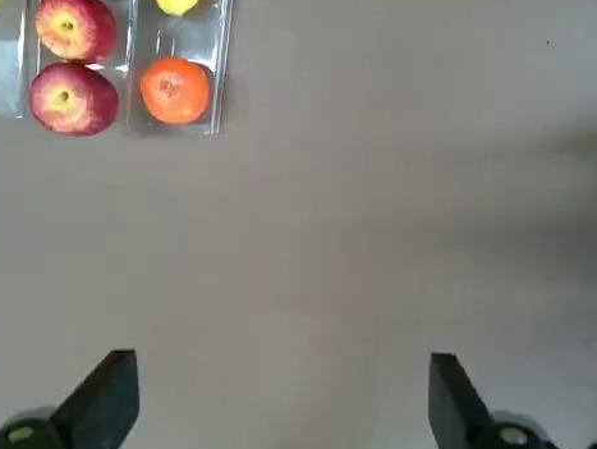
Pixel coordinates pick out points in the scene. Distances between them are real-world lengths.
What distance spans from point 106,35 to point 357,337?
1.589 feet

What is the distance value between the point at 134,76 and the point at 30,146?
17.4cm

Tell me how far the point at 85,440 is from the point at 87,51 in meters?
0.50

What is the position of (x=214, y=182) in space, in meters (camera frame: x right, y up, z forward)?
(-0.109, 0.055, 0.645)

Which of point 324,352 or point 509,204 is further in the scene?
point 324,352

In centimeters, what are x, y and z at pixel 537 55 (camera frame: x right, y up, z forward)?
(28.9, 20.4, 57.9)

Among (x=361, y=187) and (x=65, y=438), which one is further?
(x=361, y=187)

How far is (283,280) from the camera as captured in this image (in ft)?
2.20

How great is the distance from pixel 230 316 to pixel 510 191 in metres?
0.41

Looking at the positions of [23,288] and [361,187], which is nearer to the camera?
[361,187]

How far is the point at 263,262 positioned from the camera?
2.191 feet

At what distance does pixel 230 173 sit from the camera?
64.1 centimetres

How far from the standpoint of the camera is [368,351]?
68.7 cm

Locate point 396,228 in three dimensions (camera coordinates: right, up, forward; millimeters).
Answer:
(128, -4, 643)

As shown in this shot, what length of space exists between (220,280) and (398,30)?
0.40m

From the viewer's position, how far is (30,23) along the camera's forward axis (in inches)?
23.39

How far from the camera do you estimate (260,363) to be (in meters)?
0.70

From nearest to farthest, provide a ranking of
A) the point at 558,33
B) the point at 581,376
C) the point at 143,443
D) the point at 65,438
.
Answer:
1. the point at 65,438
2. the point at 558,33
3. the point at 581,376
4. the point at 143,443

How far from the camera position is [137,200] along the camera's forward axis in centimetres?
65.9

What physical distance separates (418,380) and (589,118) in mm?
409

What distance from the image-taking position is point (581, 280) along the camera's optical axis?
642 mm

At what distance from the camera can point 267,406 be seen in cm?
71.8

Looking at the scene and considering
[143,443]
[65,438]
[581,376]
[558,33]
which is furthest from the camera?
[143,443]
